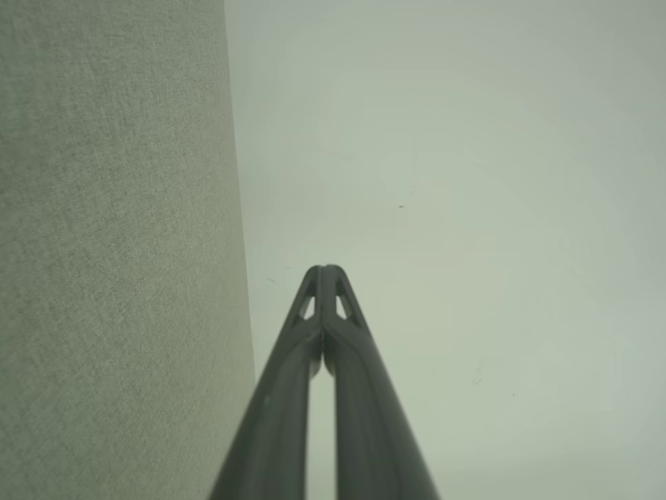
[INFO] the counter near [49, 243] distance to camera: 10.6 centimeters.
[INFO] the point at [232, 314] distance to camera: 29.4 centimeters.
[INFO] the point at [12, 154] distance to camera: 9.0 centimeters.
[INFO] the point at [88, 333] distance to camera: 12.8 centimeters.
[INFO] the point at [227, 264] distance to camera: 26.1 centimeters.
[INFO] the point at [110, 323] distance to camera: 13.9 centimeters.
